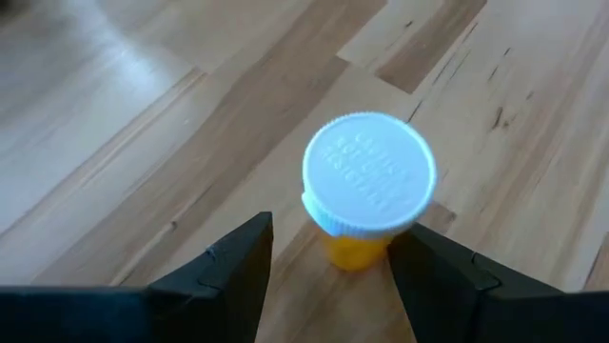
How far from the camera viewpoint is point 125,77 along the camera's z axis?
0.544 feet

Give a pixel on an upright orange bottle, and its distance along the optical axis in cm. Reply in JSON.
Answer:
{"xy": [362, 214], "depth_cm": 5.8}

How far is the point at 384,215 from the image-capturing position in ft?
0.190

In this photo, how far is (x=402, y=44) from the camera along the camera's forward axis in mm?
162

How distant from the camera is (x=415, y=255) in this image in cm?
8.4

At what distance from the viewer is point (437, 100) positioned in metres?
0.145

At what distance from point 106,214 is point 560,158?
0.195 meters

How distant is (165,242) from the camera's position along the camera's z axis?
0.125 metres

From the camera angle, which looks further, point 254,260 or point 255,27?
point 255,27

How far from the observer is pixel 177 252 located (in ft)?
0.403

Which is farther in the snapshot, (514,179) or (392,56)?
(392,56)

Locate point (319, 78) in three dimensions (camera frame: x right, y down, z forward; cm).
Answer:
(0.6, -4.8, 15.6)

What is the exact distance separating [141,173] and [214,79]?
6.0 cm

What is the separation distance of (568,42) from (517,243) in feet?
0.373

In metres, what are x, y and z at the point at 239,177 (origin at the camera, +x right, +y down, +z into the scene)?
(-0.029, 0.002, 0.135)

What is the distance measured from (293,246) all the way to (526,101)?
12.5cm

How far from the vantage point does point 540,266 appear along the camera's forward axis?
0.364 feet

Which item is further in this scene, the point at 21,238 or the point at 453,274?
the point at 21,238
